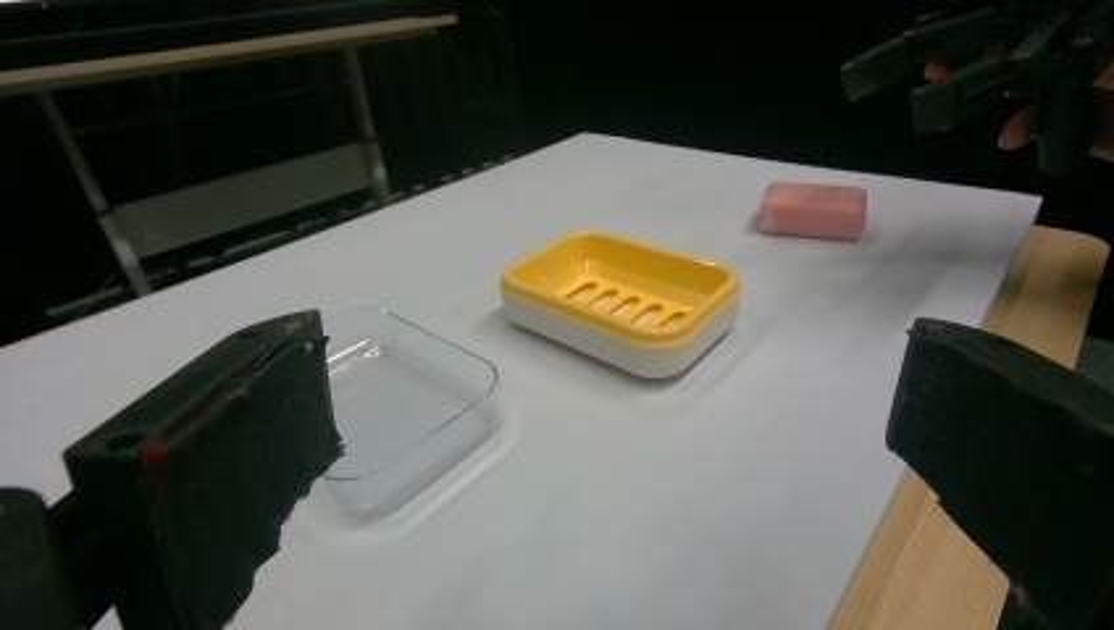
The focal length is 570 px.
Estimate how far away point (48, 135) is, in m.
1.381
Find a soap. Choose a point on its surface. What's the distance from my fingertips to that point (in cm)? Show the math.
Where the fingertips would meet: pixel (605, 353), depth ≈ 11.4 cm
Soap: pixel (813, 208), depth ≈ 43.7 cm
Ahead = object depth - fingertip depth = 43.7 - 11.4 = 32.3 cm
Right of the fingertips ≈ 18.7 cm
Down from the fingertips ≈ -9.0 cm
Straight-line distance = √(ahead² + right² + down²) = √(32.3² + 18.7² + (-9.0)²) = 38.4 cm
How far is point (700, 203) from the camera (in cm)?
53.3
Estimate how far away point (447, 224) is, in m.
0.530
